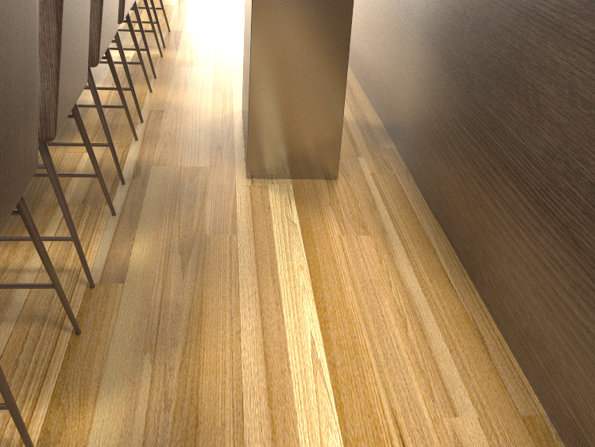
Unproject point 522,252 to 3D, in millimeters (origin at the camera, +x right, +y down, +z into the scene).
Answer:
(504, 64, 1583)

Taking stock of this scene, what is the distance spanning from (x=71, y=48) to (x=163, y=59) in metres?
2.04

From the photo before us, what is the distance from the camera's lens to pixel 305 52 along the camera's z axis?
86.5 inches

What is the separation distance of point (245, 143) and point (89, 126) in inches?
25.6

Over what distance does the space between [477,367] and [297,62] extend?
111 cm

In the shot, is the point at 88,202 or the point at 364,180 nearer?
the point at 88,202

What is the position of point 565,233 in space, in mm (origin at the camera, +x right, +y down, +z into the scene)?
(526, 19, 1384)

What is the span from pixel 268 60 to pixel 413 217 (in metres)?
0.67

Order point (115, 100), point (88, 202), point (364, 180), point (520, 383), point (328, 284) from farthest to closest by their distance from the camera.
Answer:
point (115, 100) > point (364, 180) > point (88, 202) > point (328, 284) > point (520, 383)

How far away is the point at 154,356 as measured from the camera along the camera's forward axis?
1.57 meters

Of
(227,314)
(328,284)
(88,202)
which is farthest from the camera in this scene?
(88,202)

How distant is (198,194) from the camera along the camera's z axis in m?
2.27

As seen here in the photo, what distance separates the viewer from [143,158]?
2488mm

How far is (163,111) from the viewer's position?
9.57 feet

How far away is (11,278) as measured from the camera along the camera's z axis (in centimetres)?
180

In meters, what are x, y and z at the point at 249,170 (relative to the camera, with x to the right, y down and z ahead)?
(-0.16, -0.18, 2.38)

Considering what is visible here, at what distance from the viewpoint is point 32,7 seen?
3.96 ft

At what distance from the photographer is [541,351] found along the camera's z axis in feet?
4.92

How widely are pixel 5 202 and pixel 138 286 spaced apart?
63 centimetres

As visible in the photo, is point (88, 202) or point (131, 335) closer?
point (131, 335)

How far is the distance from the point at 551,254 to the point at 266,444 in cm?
68

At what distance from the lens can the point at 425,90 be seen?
2315 mm

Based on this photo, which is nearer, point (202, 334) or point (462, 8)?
point (202, 334)
